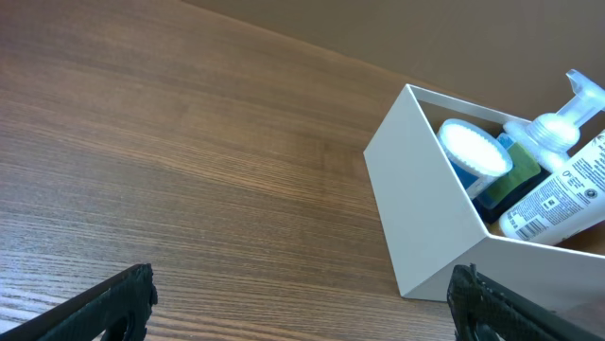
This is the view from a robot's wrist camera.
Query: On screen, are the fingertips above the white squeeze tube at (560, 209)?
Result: no
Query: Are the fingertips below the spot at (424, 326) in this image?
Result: no
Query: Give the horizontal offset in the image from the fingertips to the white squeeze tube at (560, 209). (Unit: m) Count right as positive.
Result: 0.236
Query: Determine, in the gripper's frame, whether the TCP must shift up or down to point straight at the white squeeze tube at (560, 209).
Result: down
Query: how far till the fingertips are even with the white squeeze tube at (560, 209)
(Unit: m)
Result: 0.165
